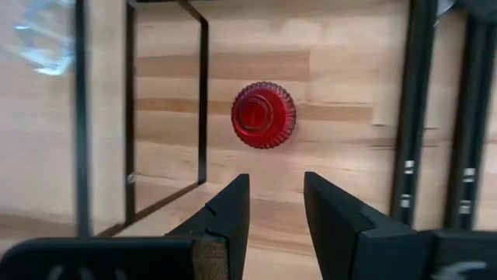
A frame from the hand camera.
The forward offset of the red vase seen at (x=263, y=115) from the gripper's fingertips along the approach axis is 0.10 m.
